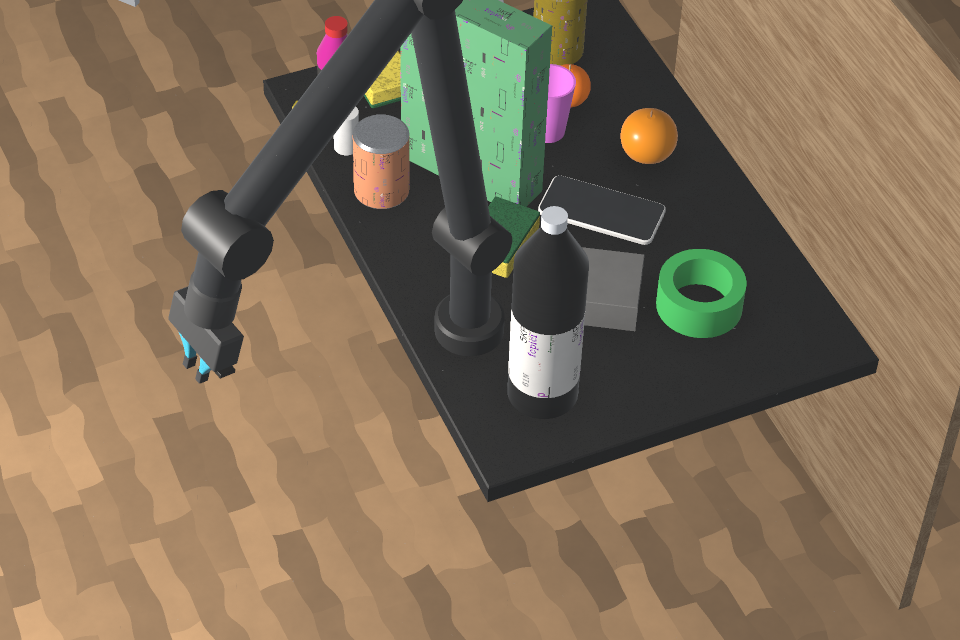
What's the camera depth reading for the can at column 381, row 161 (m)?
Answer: Close to 3.00m.
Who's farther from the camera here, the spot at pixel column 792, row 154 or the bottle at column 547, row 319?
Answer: That's the spot at pixel column 792, row 154.
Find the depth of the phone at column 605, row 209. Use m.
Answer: It's about 3.07m away.
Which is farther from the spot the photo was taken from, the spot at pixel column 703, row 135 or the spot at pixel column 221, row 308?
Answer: The spot at pixel column 703, row 135 is further away.
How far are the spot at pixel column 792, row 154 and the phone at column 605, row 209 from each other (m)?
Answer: Estimated: 0.37m.
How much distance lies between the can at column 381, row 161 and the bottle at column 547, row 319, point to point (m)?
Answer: 0.42m or so.
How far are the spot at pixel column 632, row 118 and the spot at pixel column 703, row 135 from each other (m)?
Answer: roughly 0.13m
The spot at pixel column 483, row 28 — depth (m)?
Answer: Estimated at 2.88m.
